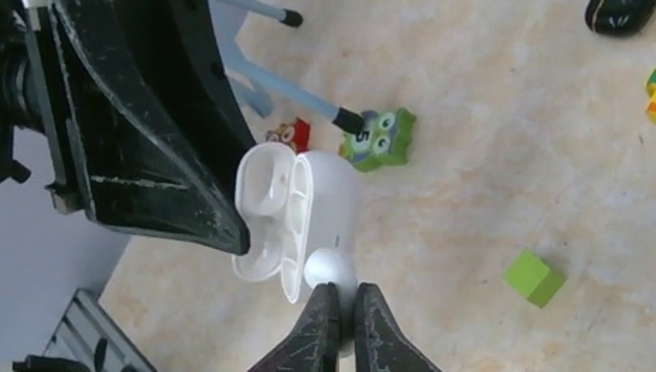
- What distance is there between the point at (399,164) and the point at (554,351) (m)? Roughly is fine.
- The distance is about 0.22 m.
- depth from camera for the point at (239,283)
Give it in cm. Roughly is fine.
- Looks like 62 cm.
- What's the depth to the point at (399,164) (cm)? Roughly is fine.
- The depth is 53 cm.
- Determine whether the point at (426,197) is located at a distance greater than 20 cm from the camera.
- yep
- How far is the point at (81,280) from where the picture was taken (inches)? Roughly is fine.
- The camera is 34 in from the point at (81,280).
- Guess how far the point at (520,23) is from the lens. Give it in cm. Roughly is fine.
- I'd estimate 51 cm.
